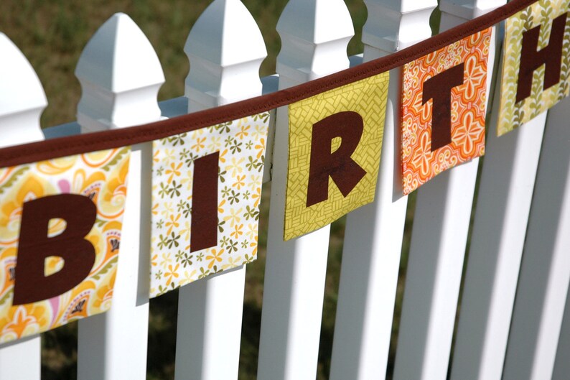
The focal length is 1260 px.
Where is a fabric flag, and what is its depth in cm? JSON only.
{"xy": [206, 201], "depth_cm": 135.8}
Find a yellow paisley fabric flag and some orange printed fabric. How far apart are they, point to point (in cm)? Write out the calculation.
Yellow paisley fabric flag: at (334, 154), depth ≈ 145.1 cm
Orange printed fabric: at (444, 110), depth ≈ 157.4 cm
Difference in the image plane ≈ 15.3 cm
Depth difference = 157.4 − 145.1 = 12.3 cm
Distance = √(difference in the image plane² + depth difference²) = √(15.3² + 12.3²) = 19.6 cm
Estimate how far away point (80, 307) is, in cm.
129.7
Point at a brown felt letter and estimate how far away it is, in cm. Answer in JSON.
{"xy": [54, 247], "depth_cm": 125.6}
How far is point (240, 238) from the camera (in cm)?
141.4
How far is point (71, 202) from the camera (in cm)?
124.9
